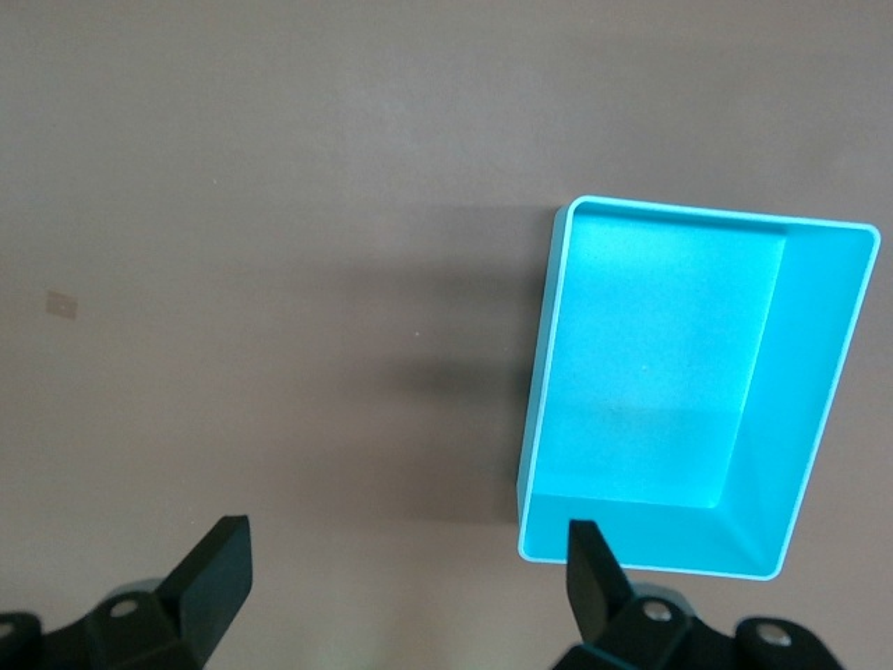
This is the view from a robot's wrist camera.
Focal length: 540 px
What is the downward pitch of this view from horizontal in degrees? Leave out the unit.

75

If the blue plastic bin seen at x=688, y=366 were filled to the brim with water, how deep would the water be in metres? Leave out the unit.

0.098

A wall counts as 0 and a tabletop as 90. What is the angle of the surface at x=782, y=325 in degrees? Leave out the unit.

1

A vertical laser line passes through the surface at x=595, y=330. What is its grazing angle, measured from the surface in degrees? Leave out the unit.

90

